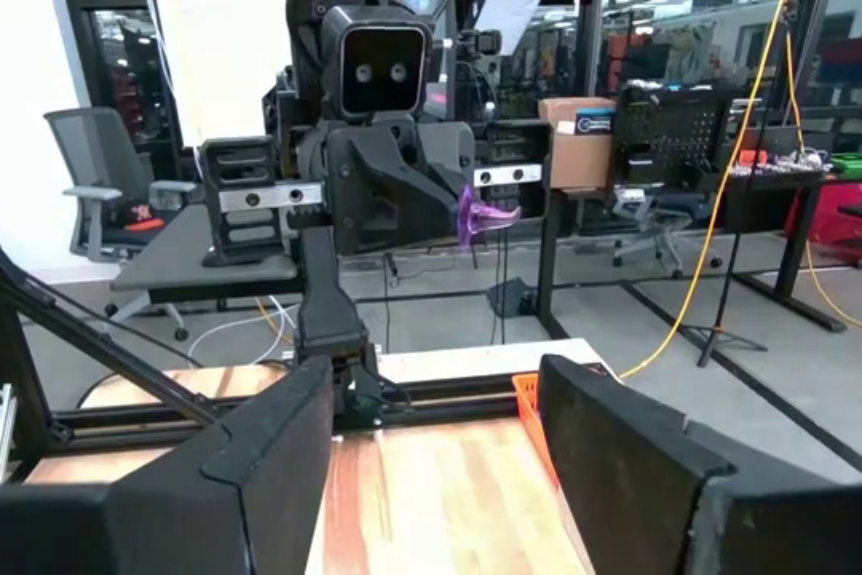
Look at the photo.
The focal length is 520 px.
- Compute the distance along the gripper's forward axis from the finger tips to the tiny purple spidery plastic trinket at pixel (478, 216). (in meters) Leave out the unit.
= 0.111
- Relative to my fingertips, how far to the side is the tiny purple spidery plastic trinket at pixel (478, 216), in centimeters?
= right by 2.3
